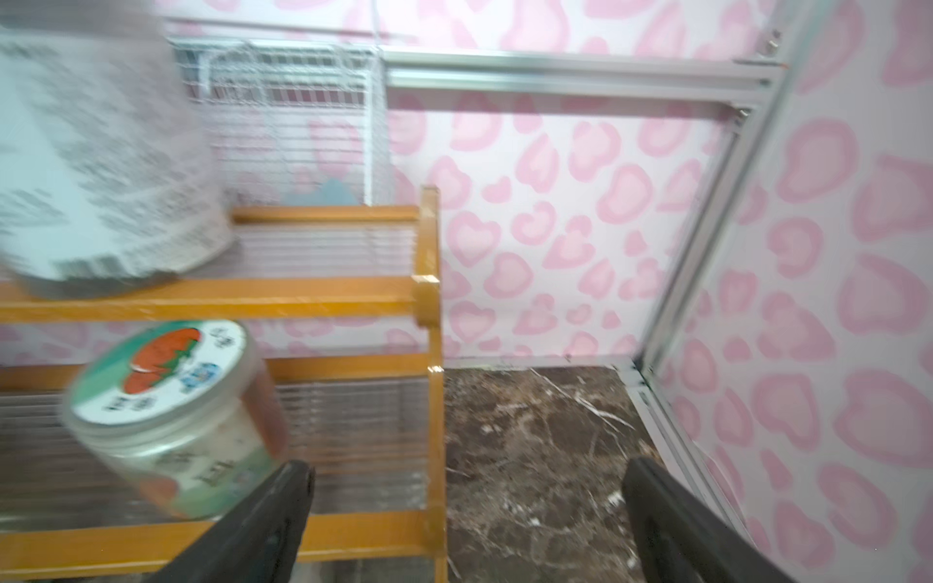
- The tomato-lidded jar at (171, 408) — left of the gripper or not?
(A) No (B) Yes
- (B)
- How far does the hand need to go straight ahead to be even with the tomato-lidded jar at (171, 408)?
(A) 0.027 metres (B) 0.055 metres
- (B)
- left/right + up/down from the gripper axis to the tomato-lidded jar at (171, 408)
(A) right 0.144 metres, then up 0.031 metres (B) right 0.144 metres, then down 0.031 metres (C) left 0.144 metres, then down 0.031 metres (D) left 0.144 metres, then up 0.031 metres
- (C)
